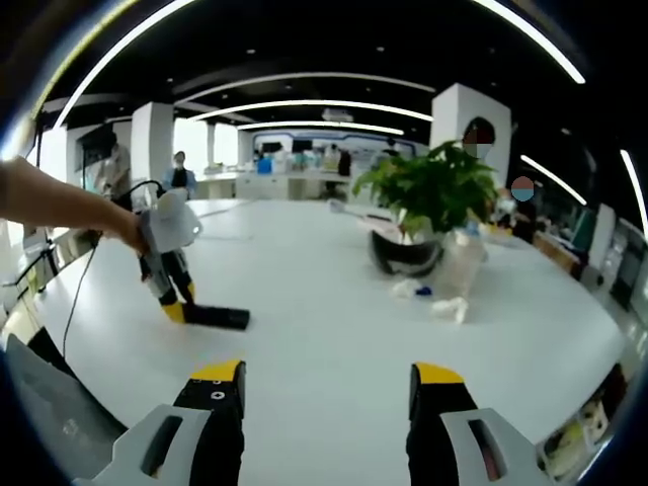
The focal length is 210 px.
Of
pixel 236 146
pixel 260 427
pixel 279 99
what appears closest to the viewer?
pixel 260 427

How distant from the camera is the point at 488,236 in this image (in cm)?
85.2

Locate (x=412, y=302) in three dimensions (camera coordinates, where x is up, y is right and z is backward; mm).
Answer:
(-78, 165, -378)

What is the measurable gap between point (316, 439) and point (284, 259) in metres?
0.400

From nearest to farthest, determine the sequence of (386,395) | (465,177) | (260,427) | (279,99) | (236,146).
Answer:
(260,427)
(386,395)
(465,177)
(279,99)
(236,146)

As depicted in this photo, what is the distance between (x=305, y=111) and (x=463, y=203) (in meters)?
5.332

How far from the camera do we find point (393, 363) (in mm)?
253

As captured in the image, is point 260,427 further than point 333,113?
No

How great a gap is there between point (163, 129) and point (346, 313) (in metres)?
4.697

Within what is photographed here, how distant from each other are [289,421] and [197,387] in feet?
0.502

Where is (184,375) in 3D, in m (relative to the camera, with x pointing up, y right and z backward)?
(-0.147, -0.182, -0.203)

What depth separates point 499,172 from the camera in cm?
184.2

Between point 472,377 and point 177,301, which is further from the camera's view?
point 177,301

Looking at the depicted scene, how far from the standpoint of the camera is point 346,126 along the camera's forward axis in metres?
4.410

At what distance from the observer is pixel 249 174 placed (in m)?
2.674

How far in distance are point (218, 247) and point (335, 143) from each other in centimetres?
485.5

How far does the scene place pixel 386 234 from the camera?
71.5 centimetres

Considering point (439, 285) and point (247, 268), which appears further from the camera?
point (247, 268)

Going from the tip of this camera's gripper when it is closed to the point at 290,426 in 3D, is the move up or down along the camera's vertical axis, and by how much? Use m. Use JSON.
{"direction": "down", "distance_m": 0.116}

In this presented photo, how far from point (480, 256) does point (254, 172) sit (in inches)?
129.90

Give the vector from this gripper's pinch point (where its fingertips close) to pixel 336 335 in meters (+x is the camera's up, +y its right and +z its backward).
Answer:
(-0.054, 0.005, -0.172)

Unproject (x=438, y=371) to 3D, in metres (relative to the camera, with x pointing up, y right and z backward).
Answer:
(-0.058, 0.059, -0.091)

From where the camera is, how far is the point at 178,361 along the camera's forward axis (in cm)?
21.8

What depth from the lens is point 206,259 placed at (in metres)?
0.479

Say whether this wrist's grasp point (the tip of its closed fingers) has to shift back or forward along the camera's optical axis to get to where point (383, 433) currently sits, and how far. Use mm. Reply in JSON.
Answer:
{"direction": "forward", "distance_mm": 37}

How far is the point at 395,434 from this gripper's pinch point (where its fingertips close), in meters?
0.146

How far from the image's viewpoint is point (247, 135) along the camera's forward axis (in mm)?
4646
